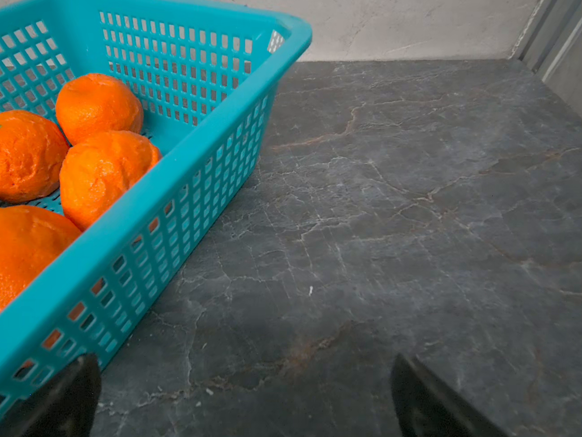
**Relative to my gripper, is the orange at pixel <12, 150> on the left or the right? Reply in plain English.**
Going by the photo, left.

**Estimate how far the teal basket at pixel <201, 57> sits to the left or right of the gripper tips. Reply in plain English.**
4.4 centimeters to the left, roughly.

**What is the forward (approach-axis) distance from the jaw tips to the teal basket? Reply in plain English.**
21.1 centimeters forward.

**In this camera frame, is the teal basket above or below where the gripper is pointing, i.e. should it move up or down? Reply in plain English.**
It has to go up to point at the teal basket.

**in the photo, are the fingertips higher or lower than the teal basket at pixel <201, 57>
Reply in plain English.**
In the photo, the fingertips appear lower than the teal basket at pixel <201, 57>.

